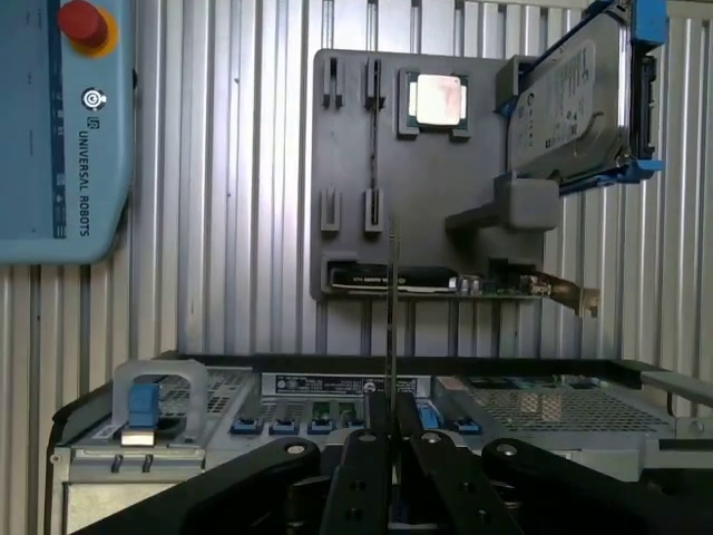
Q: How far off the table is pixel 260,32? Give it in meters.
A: 0.000
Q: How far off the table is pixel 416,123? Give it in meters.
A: 0.020
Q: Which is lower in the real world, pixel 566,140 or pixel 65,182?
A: pixel 65,182
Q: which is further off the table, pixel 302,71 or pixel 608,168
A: pixel 608,168
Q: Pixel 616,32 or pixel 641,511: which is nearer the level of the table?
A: pixel 616,32
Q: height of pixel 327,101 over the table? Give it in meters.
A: 0.015
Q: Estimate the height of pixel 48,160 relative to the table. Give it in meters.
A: 0.034
